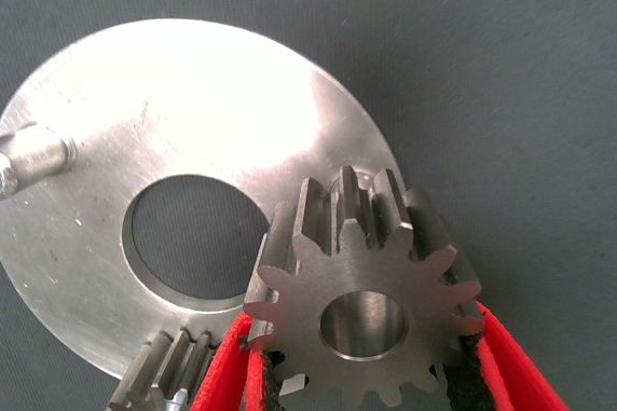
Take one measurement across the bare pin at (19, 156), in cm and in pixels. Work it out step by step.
Actual span ~ 1.4 cm
Endpoints: (10, 133), (30, 184)
Apparent span = sqrt((30 - 10)**2 + (184 - 133)**2) = 55 px
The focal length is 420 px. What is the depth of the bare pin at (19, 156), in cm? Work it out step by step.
Depth = focal length * actual span / apparent span = 420 * 1.4 / 55 = 10.7 cm
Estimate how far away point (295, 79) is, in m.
0.114
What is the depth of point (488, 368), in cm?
6.8
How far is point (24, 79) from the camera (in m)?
0.121
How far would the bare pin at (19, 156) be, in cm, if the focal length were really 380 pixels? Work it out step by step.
Depth = focal length * actual span / apparent span = 380 * 1.4 / 55 = 9.7 cm
